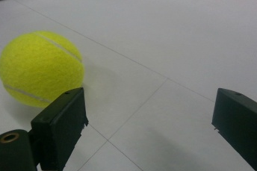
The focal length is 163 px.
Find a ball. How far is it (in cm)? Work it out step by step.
Location: (40, 68)
Edge pixels: (4, 87), (74, 46)
Span in pixels = √((74 − 4)² + (87 − 46)²) = 81 px
True span ≈ 6.2 cm
Distance from the camera = focal length × true span / span in pixels = 163 × 6.2 / 81 = 12.5 cm
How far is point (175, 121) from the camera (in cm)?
14.4
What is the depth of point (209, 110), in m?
0.15
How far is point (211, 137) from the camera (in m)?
0.13
